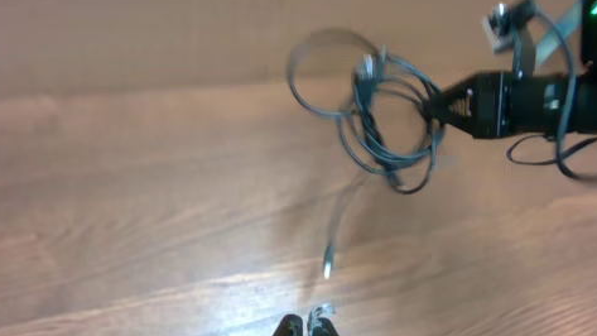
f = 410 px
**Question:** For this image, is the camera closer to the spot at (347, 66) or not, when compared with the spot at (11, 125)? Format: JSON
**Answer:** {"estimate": false}

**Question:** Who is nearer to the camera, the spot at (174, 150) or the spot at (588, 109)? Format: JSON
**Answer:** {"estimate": "spot at (588, 109)"}

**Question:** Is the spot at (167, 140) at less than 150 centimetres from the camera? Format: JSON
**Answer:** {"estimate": true}

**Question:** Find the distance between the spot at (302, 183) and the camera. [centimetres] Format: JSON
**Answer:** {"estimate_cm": 71.3}

